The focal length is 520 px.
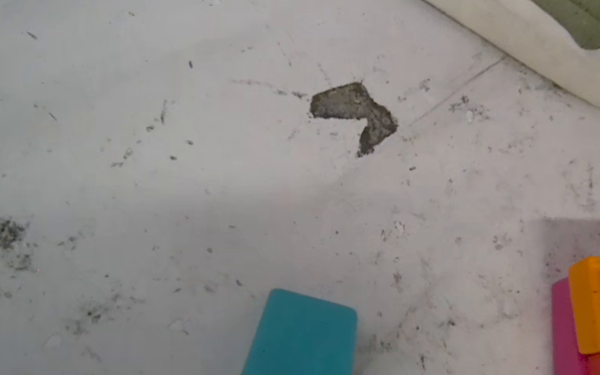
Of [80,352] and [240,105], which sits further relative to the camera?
[240,105]

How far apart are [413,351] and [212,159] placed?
0.303 ft

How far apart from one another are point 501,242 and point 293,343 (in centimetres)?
8.7

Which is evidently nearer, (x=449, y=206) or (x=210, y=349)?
(x=210, y=349)

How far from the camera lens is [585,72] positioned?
0.20 meters

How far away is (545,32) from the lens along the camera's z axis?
8.10 inches

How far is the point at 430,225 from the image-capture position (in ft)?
0.61

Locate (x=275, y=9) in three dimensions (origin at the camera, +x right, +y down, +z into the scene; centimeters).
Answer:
(-0.7, -6.1, 21.4)

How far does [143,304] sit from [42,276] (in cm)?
3.0

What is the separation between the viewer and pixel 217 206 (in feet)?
0.61

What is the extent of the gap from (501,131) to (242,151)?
3.93 inches

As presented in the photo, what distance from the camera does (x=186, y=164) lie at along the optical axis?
191mm

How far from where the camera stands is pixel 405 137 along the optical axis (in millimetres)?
198

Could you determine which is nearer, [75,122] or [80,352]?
[80,352]

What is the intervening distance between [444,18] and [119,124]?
0.423 feet

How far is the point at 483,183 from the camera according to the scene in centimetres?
19.3

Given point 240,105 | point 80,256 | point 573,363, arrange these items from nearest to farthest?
1. point 573,363
2. point 80,256
3. point 240,105

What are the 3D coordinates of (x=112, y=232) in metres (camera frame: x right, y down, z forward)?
(-0.058, 0.015, 0.181)

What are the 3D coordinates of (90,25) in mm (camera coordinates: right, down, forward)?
(-69, -50, 207)

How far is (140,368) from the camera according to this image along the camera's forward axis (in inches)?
6.54

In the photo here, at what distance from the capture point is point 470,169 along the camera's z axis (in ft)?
0.64

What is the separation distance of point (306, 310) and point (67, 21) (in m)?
0.12

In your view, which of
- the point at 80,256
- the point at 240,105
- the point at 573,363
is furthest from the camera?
the point at 240,105
